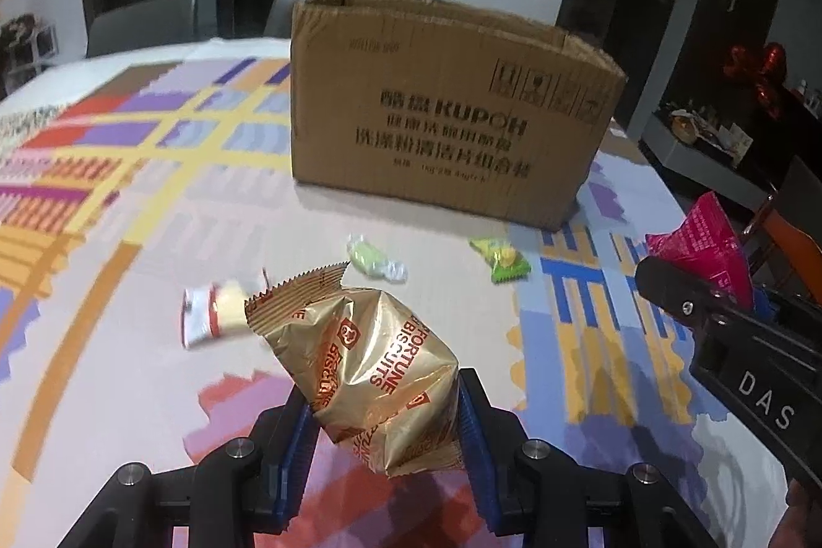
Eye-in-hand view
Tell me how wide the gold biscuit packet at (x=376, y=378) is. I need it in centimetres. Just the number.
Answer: 3.7
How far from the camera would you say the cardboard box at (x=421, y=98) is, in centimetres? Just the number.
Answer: 23.5
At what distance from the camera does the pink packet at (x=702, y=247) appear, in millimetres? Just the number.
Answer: 104
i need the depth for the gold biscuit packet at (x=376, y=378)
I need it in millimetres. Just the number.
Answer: 90
